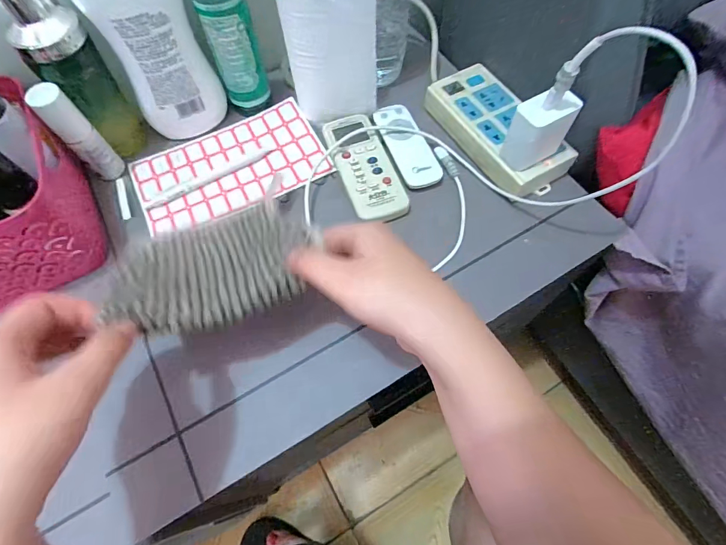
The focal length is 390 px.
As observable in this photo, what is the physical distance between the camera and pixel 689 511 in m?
0.562

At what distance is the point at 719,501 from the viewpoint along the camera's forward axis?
1.576ft

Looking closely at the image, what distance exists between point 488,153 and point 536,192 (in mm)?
64

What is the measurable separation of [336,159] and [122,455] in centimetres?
32.4

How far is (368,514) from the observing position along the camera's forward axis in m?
0.690

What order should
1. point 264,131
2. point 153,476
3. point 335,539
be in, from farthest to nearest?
point 335,539 → point 264,131 → point 153,476

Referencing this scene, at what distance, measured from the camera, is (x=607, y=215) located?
390 mm

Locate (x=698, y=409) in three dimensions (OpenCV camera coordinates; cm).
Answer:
(38.2, 15.6, 44.9)

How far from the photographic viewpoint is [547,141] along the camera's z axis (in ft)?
1.205

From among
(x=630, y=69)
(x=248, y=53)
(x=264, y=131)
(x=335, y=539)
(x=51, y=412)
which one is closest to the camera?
(x=51, y=412)

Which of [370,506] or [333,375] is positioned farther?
[370,506]

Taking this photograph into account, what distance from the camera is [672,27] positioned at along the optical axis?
1.269ft

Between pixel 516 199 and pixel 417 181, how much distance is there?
0.327ft

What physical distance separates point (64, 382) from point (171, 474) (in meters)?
0.149

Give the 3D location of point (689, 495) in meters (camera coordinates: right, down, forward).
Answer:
(0.442, 0.302, 0.534)

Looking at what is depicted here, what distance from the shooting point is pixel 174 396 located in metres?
0.330

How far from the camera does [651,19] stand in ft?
1.300

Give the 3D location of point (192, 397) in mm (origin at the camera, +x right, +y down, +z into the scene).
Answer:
(-143, 105, 331)

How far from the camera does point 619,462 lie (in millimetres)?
722

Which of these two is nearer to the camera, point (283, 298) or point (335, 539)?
point (283, 298)

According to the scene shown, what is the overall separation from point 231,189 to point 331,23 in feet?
0.615

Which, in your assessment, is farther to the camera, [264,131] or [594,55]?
[264,131]

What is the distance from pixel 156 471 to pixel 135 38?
360 mm
